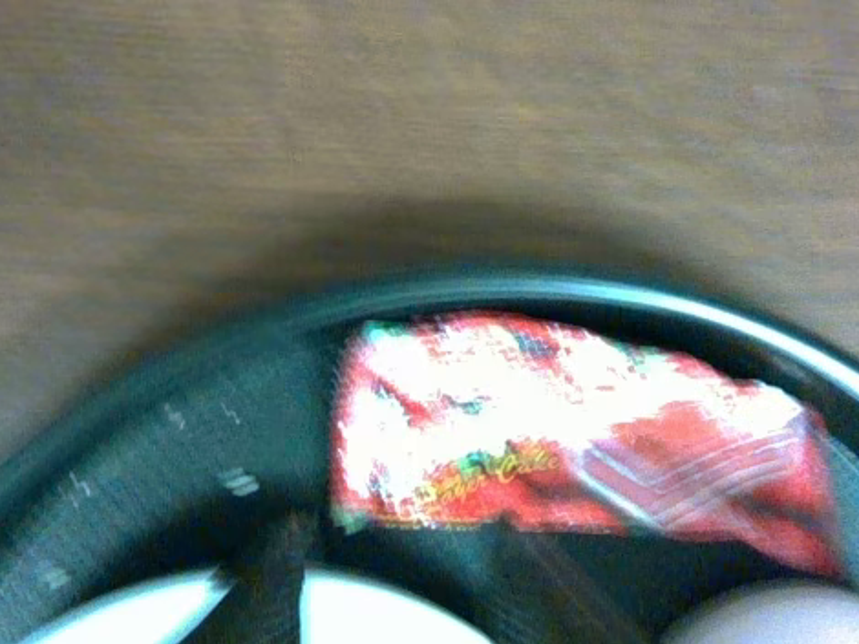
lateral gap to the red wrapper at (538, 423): Right by 3.6 cm
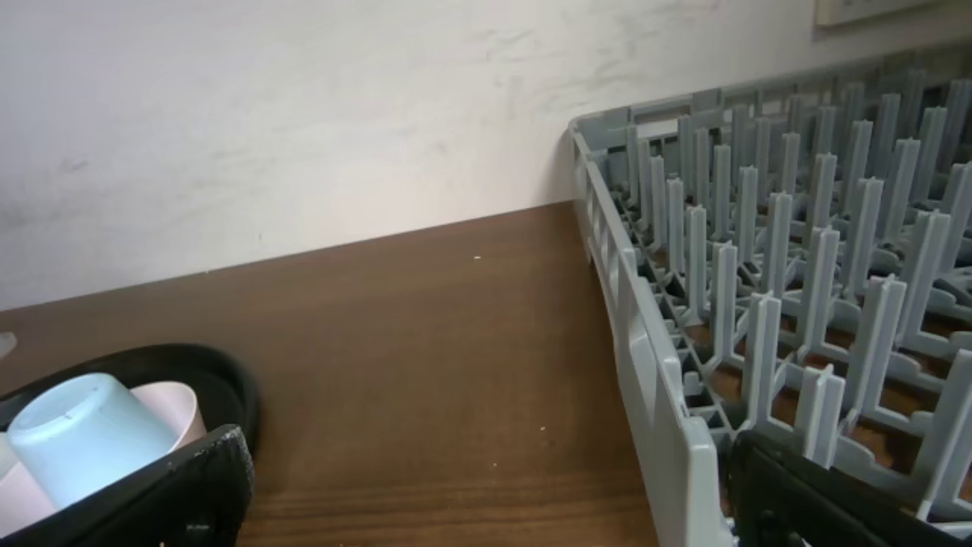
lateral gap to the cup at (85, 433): Left by 22.8 cm
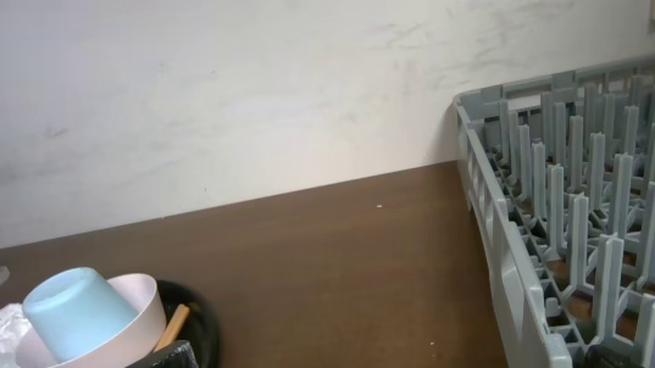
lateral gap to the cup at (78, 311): Left by 25.0 cm
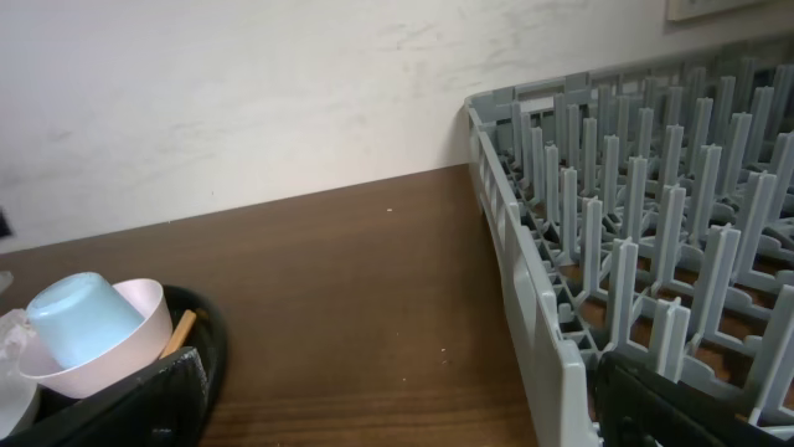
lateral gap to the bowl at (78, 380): Left by 24.9 cm
